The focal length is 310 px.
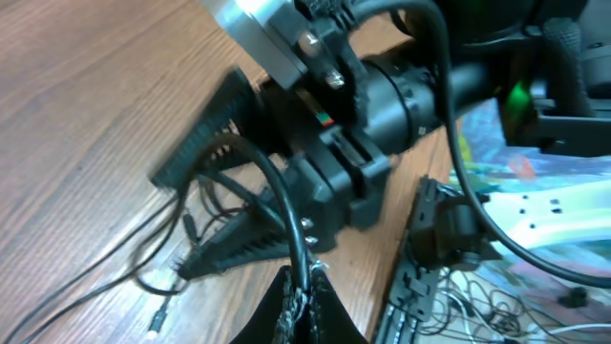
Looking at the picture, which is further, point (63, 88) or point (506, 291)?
point (506, 291)

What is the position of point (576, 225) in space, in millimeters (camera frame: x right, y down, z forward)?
(270, 54, 308)

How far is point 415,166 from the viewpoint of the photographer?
605mm

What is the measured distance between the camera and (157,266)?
39.5cm

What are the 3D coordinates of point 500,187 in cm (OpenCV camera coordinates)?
(62.8, 4.9, 99.6)

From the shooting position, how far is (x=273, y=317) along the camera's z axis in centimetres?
6.3

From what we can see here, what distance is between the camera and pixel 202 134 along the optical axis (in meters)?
0.17

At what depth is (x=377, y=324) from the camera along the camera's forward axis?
1.456 ft

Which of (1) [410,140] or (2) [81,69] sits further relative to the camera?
(2) [81,69]

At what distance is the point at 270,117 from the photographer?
177 mm

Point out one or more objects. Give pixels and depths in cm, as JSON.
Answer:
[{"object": "small plug", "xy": [160, 318], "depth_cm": 37.1}]

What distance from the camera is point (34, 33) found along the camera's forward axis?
488mm

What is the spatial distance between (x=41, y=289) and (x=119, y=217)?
10.8 cm

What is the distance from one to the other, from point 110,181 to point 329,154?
1.317 ft

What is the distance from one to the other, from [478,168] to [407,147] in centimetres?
96.0

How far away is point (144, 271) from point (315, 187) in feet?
1.16

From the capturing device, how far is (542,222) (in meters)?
0.32

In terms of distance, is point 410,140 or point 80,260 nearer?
point 410,140
